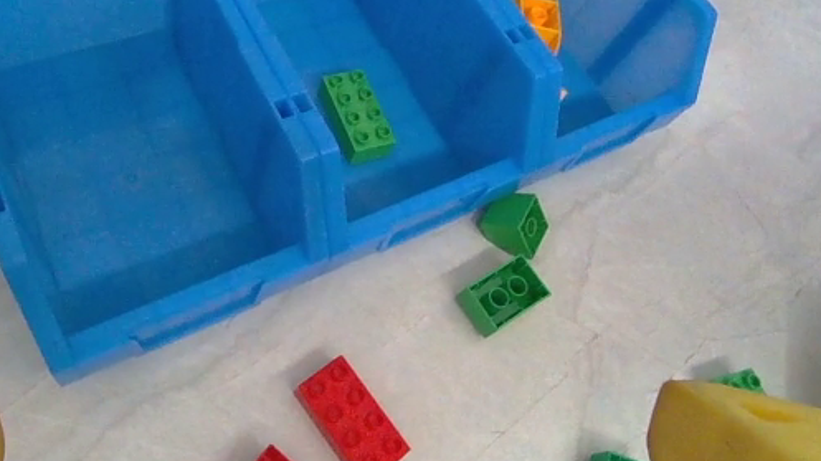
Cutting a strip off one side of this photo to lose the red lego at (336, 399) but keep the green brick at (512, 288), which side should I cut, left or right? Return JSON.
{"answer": "left"}
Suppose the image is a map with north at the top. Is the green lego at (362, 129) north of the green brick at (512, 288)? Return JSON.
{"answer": "yes"}
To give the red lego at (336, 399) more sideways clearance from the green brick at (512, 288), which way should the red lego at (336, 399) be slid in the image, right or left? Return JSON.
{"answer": "left"}
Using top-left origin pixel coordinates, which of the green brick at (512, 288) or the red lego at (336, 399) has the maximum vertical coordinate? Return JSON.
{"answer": "the red lego"}
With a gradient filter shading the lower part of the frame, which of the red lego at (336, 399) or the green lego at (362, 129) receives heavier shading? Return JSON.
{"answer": "the red lego"}
